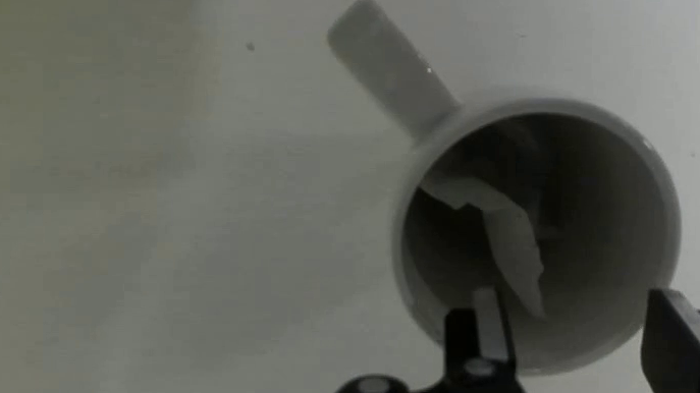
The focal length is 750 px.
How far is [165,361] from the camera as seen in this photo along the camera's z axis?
0.30 m

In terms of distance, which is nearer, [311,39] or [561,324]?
[561,324]

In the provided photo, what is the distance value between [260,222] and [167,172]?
0.04 metres

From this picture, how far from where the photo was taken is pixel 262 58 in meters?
0.27

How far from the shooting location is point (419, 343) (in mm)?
295

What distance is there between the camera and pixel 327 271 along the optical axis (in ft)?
0.95

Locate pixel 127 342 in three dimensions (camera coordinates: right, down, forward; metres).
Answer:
(-0.085, 0.057, 0.302)

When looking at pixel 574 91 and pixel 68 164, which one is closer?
pixel 574 91

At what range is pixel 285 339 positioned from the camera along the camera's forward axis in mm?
297

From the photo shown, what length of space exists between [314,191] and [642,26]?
0.13m

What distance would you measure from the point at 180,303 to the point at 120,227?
0.118 ft

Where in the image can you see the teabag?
(516, 254)

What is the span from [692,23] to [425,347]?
0.16 metres

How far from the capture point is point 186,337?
0.30m

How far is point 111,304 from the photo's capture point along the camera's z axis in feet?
0.98

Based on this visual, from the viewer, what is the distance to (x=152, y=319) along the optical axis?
0.978ft

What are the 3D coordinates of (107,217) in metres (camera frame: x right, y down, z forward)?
(-0.087, 0.008, 0.288)

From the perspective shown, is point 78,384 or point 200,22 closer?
point 200,22
